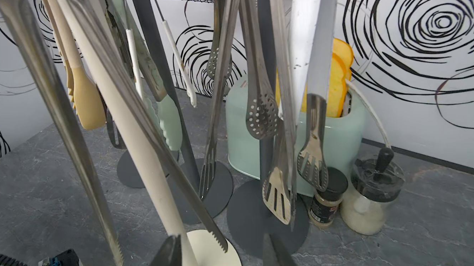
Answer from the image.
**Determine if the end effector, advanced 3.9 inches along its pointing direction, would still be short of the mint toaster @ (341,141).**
yes

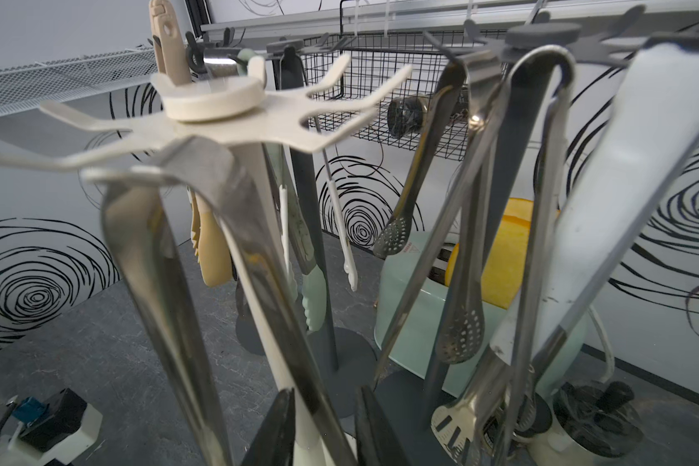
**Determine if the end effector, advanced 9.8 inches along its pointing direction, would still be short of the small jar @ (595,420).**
no

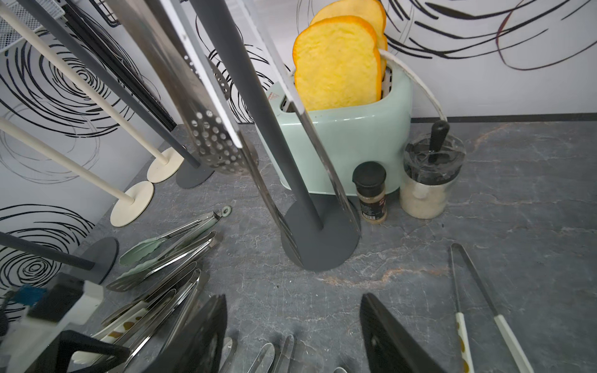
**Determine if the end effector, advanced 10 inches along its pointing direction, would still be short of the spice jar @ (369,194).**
no

